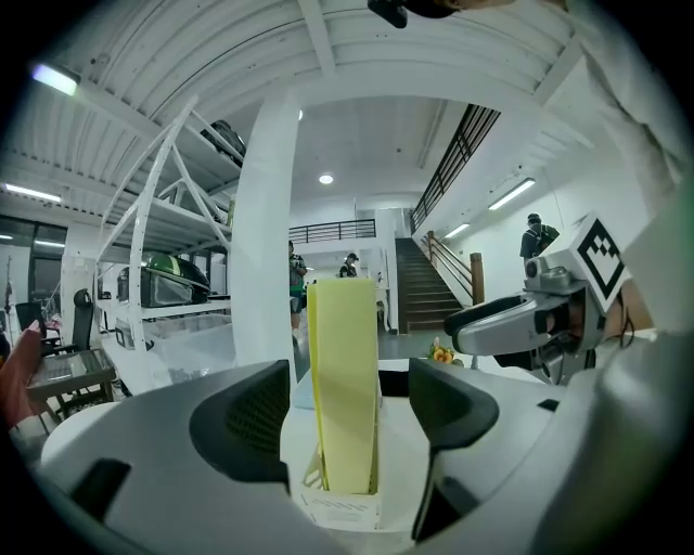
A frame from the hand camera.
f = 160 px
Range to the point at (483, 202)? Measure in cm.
It's roughly 288.2 cm from the lens.

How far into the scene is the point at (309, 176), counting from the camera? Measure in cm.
That's 596.2 cm.

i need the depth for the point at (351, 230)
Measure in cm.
Roughly 664.8 cm from the viewpoint.

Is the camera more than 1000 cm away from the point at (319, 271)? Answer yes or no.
No

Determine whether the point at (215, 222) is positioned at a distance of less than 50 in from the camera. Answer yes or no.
Yes

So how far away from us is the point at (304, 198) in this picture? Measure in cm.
That's 697.2 cm.

